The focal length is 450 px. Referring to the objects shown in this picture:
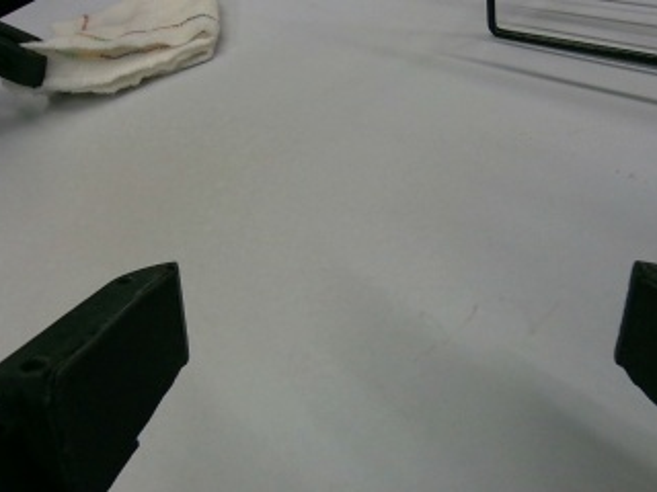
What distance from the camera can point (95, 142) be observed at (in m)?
0.282

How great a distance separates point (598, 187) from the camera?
0.158 metres

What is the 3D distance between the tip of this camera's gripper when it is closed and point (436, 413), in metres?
0.047

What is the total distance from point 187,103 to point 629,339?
268 mm

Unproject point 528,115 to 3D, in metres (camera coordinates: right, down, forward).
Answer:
(0.089, -0.058, 0.192)

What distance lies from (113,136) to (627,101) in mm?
276

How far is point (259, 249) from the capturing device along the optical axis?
18.7 centimetres

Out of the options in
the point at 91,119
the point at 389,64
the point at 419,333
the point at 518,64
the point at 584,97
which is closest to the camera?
the point at 419,333

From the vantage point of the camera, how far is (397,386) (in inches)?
5.31

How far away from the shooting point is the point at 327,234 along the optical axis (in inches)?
7.12

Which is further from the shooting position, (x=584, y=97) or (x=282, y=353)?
(x=584, y=97)

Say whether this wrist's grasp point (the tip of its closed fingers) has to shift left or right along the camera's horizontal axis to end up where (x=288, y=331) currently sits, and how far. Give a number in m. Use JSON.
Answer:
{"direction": "left", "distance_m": 0.030}

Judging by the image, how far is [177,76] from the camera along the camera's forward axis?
1.012 ft

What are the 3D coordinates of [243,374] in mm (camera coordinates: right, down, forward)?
(-28, 43, 153)

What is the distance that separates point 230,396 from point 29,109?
306 mm

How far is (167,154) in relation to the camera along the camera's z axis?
9.87 inches

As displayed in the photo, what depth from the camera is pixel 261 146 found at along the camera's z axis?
231 mm

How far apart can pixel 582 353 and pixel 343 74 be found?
19.3 centimetres

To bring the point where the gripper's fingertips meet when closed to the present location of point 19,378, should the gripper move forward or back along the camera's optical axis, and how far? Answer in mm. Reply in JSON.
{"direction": "back", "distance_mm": 54}

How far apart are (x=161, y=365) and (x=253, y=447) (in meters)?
0.068

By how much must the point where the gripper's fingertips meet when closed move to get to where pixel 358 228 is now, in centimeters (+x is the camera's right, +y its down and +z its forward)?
(-0.4, -1.3, 6.7)

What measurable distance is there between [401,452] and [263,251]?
9.6 centimetres

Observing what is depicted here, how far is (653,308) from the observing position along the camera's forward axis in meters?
0.076

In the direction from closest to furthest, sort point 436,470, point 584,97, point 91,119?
point 436,470 < point 584,97 < point 91,119

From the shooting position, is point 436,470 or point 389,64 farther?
point 389,64

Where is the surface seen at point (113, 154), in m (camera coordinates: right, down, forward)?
(-0.124, -0.053, 0.266)

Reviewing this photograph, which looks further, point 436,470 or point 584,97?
point 584,97
